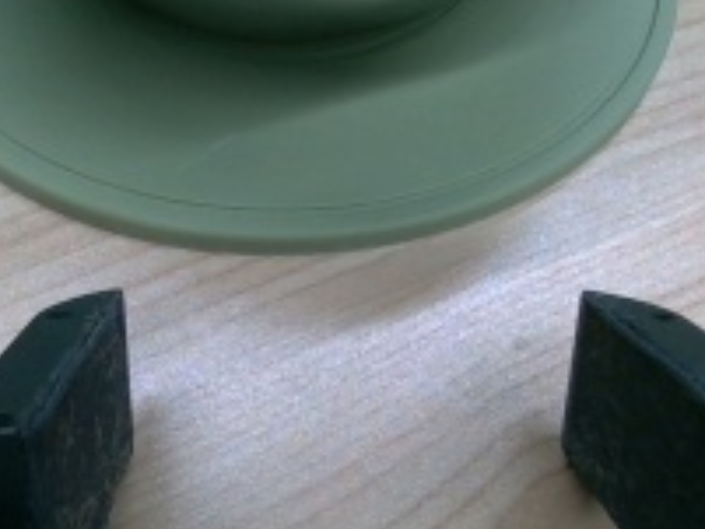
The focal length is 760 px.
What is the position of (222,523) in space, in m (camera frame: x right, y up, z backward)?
(-0.021, -0.042, -0.120)

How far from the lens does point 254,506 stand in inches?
4.77

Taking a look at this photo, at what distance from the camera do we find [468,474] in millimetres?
139

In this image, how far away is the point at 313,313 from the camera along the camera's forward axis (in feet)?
0.484

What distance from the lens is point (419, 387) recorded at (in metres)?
0.147

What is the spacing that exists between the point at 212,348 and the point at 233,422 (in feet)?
0.052

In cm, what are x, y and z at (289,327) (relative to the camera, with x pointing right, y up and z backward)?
(-1.2, -1.2, -14.4)

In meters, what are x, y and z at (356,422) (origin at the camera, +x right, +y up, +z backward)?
(0.000, -0.029, -0.138)

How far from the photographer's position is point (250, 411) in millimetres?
132

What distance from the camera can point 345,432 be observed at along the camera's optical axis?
0.446ft

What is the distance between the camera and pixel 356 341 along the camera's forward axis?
146 mm

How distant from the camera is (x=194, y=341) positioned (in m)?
0.139

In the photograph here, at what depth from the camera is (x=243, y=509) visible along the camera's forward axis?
0.121m
